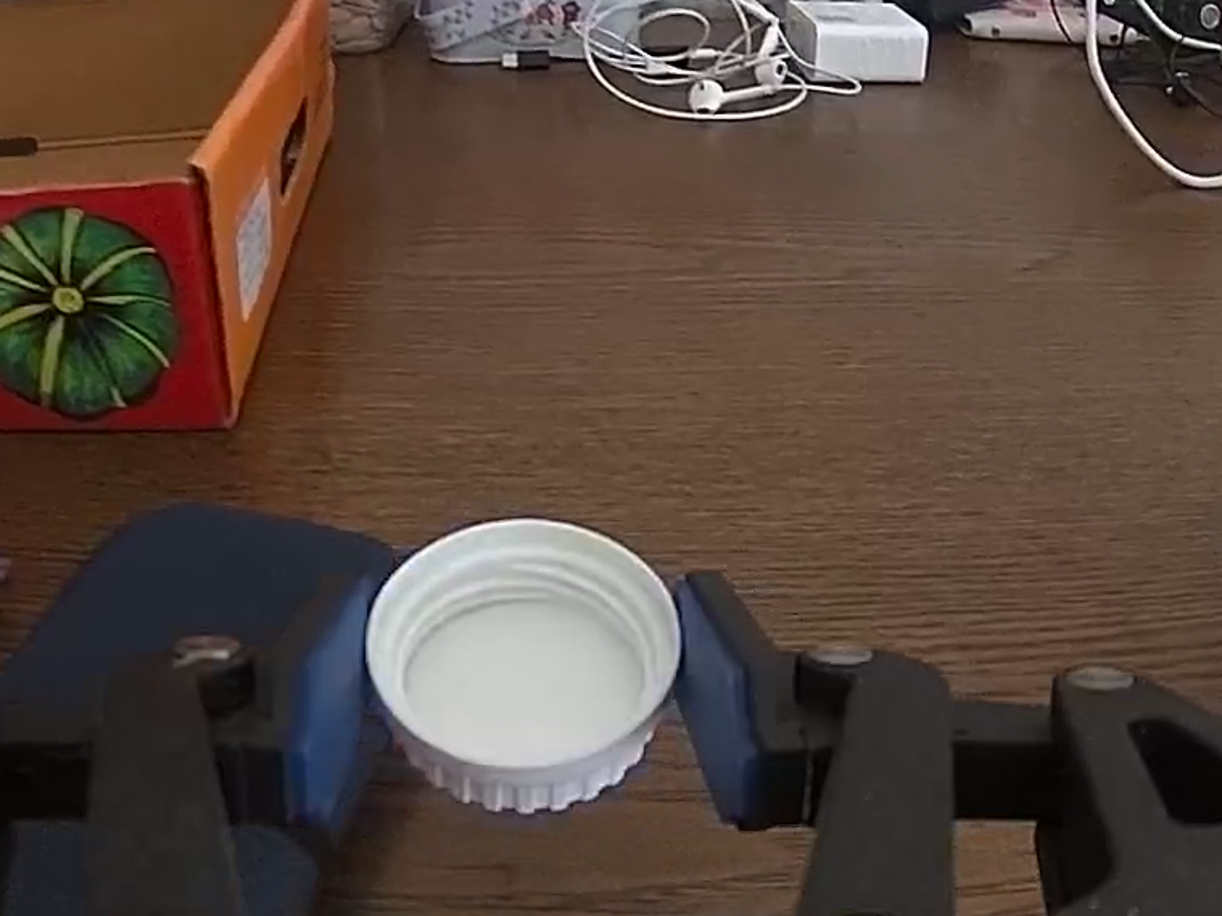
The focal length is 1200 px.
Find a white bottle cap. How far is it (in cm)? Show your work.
Location: (525, 647)
Edge pixels: (371, 617), (661, 708)
Apparent span = √((661 - 371)² + (708 - 617)²) = 304 px
Actual span ≈ 3.1 cm
Depth = focal length × actual span / apparent span = 1200 × 3.1 / 304 = 12.2 cm
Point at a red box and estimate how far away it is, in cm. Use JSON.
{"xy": [16, 211], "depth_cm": 26.7}
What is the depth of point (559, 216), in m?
0.416
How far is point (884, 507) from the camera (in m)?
0.270
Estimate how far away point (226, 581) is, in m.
0.211
